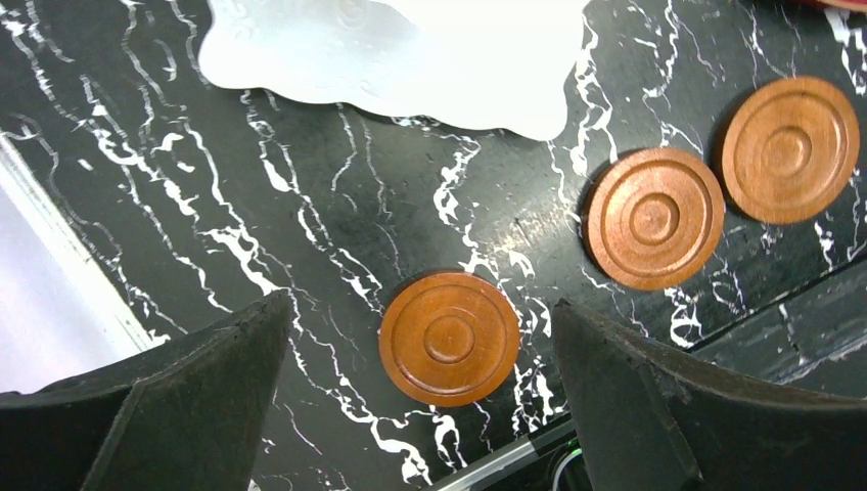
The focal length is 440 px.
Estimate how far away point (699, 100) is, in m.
0.332
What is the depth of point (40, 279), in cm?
32.8
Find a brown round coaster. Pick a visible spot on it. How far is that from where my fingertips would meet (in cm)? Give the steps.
Where the fingertips would meet: pixel (418, 302), depth ≈ 14.9 cm
Brown round coaster: pixel (450, 335), depth ≈ 34.6 cm
Forward = object depth - fingertip depth = 34.6 - 14.9 = 19.7 cm
Right of the fingertips ≈ 2.2 cm
Down from the fingertips ≈ 4.9 cm
Total distance = sqrt(forward^2 + right^2 + down^2) = sqrt(19.7^2 + 2.2^2 + 4.9^2) = 20.4 cm
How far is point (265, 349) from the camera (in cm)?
12.8
